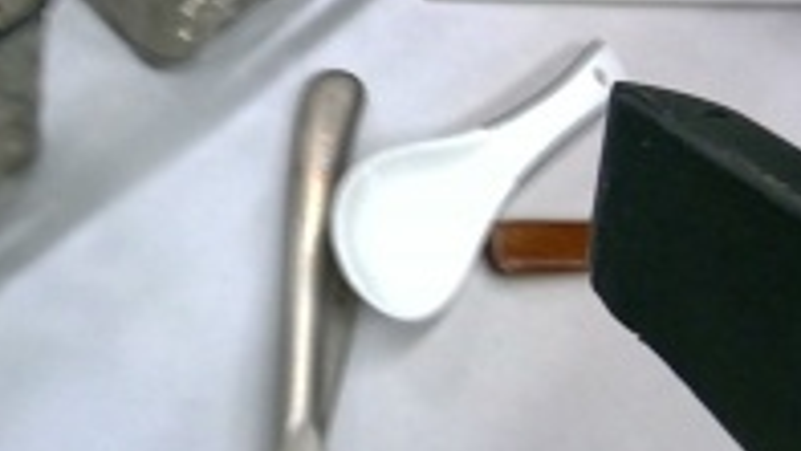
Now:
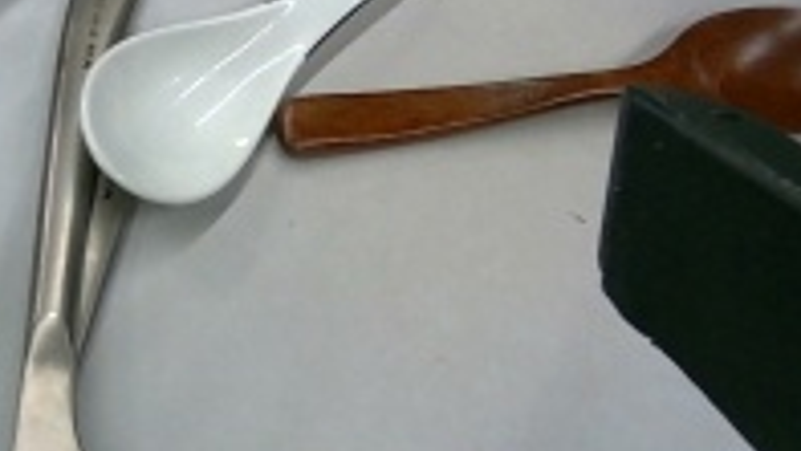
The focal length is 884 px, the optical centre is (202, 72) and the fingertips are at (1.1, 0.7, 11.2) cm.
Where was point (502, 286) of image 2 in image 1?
[687, 417]
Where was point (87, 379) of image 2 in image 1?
out of view
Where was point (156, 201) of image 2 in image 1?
[391, 314]
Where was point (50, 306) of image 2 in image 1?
[297, 407]
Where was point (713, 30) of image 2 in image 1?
out of view
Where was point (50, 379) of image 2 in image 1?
out of view
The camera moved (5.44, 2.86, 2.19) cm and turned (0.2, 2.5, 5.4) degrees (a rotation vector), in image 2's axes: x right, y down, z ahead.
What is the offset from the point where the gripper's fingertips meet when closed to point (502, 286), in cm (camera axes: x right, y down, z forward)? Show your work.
In image 1: (687, 417)
Lens distortion: small
Corrected for the turn = (687, 417) rotated by (-0.2, -2.5, -5.4) degrees = (668, 368)
Disparity in x = 668 - 502 = 166 px
Pixels from centre = 668 - 202 = 466 px
Depth = (focal length × move right - pixels from centre × move ahead) / disparity = (884 × 5.44 - 466 × 2.19) / 166 = (4808.96 - 1020.54) / 166 = 3788.42 / 166 = 22.8 cm
Right of the camera = (x - centre x) × depth / focal length = (502 - 202) × 22.8 / 884 = 7.7 cm
Down from the camera = (y - centre y) × depth / focal length = (286 - 72) × 22.8 / 884 = 5.5 cm
Offset = (right, down, depth) - fingertips = (7.7, 5.5, 22.8) - (1.1, 0.7, 11.2) = (6.6, 4.8, 11.6) cm
If I closed now, would that point be between the fingertips? no
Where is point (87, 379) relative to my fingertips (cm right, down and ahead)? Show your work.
In image 1: out of view, so can't triangulate
Depth by eye ≈ 19.4 cm
Right of the camera = (x - centre x) × depth / focal length = (87 - 202) × 19.4 / 884 = -2.5 cm
Down from the camera = (y - centre y) × depth / focal length = (379 - 72) × 19.4 / 884 = 6.7 cm
Offset = (right, down, depth) - fingertips = (-2.5, 6.7, 19.4) - (1.1, 0.7, 11.2) = (-3.6, 6.0, 8.2) cm
If I closed now, would that point be between the fingertips? no
